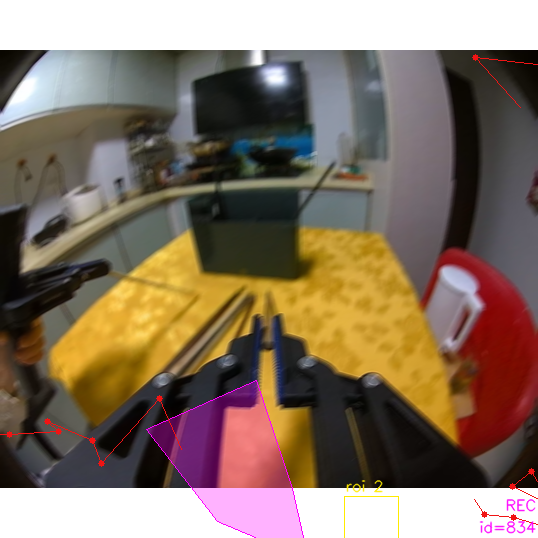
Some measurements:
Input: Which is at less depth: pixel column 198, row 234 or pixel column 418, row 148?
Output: pixel column 198, row 234
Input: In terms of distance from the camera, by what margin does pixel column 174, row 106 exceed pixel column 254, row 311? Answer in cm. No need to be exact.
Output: 88 centimetres
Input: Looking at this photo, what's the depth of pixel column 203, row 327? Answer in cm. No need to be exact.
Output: 29 centimetres
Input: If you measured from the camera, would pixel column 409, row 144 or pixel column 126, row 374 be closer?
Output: pixel column 126, row 374
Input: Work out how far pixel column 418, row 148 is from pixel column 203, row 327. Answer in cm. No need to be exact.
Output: 90 centimetres
